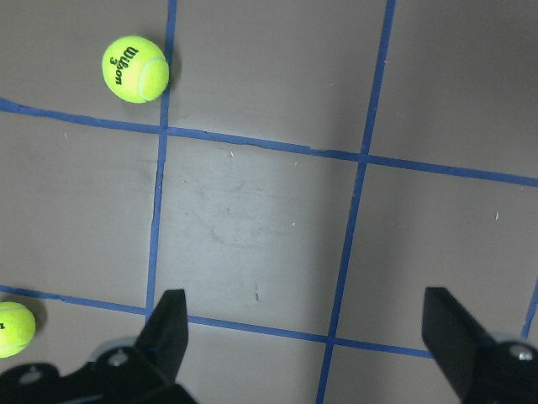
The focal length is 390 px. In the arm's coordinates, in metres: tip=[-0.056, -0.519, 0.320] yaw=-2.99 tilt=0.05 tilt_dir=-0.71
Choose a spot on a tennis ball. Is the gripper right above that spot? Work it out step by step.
Tennis ball: pixel (135, 66)
Spot straight below the gripper: (300, 188)
Error right in the picture ≈ -0.163 m
Error up in the picture ≈ 0.132 m
Picture right, in the arm's axes = (cos(yaw), sin(yaw)) = (cos(-2.99), sin(-2.99)) = (-0.989, -0.151)
Picture up, in the arm's axes = (-sin(yaw), cos(yaw)) = (0.151, -0.989)
Move = error right * picture right + error up * picture up = -0.163 * (-0.989, -0.151) + 0.132 * (0.151, -0.989) = (0.181, -0.106) m
Goal = tip + move = (-0.056, -0.519) + (0.181, -0.106) = (0.125, -0.625) m
Length of the move = sqrt(0.181^2 + (-0.106)^2) = 0.210 m
Lined up (within 0.02 m)? 0.210 >= 0.02, so no
